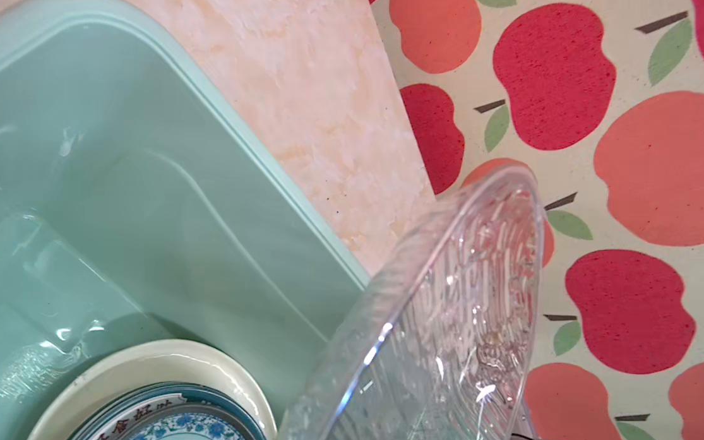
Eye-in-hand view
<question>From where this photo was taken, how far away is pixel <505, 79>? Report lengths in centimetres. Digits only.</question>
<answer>74.1</answer>
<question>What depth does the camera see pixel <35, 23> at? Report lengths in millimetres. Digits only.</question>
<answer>133</answer>
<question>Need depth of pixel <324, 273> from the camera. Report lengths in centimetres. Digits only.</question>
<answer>23.6</answer>
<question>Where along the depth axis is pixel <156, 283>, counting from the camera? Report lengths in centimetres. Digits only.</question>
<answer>28.7</answer>
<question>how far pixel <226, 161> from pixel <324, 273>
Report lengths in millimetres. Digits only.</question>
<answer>79</answer>
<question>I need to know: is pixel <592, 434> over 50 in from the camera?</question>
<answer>no</answer>
